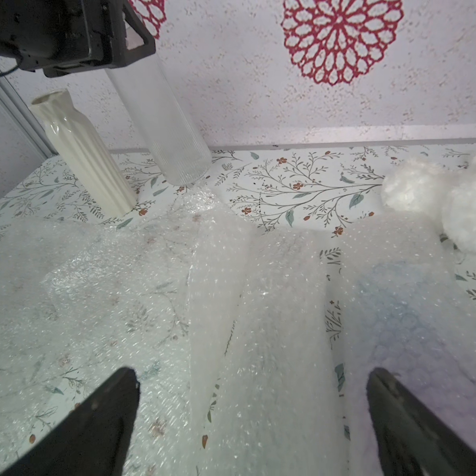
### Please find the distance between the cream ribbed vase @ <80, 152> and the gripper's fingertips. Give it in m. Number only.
0.406

